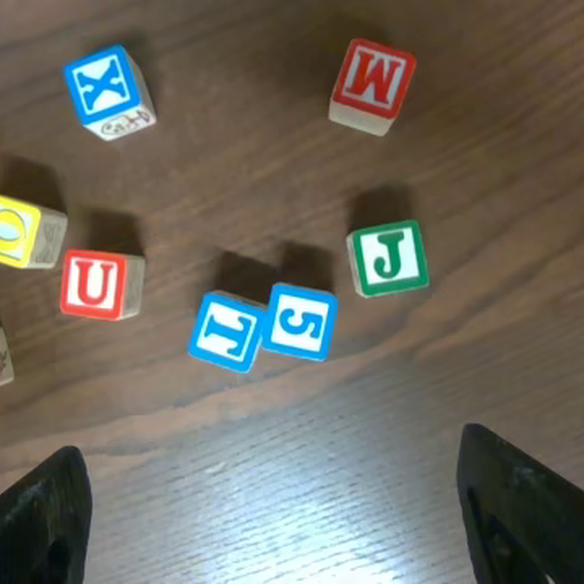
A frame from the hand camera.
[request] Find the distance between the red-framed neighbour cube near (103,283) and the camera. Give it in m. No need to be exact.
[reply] 0.25 m
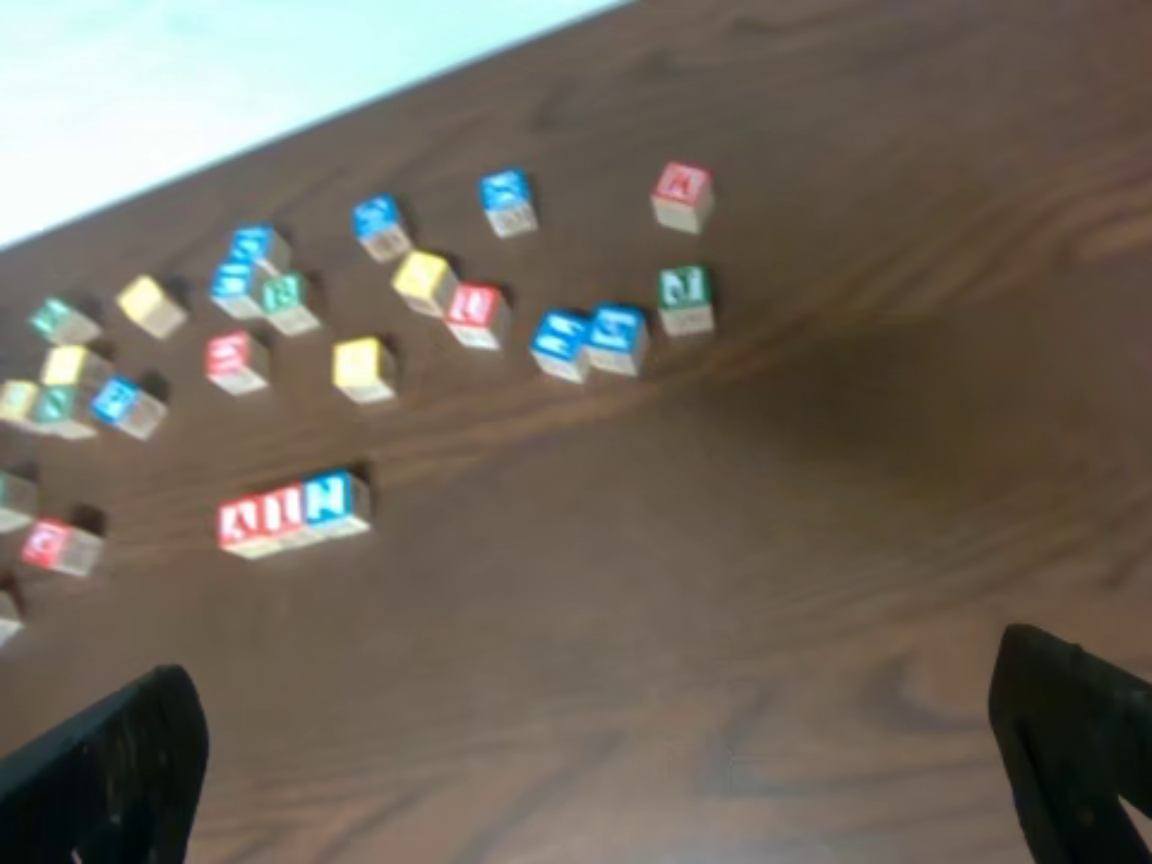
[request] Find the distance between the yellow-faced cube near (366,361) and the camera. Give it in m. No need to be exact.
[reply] 0.51 m
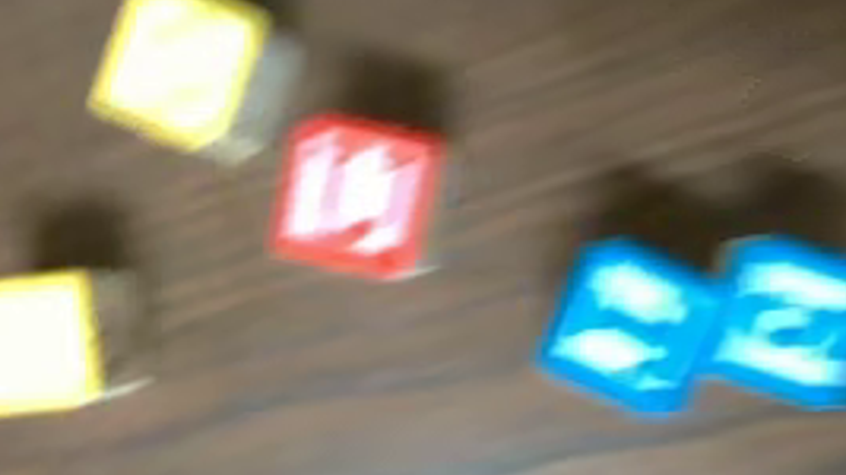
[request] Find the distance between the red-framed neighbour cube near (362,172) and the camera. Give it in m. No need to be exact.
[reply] 0.23 m
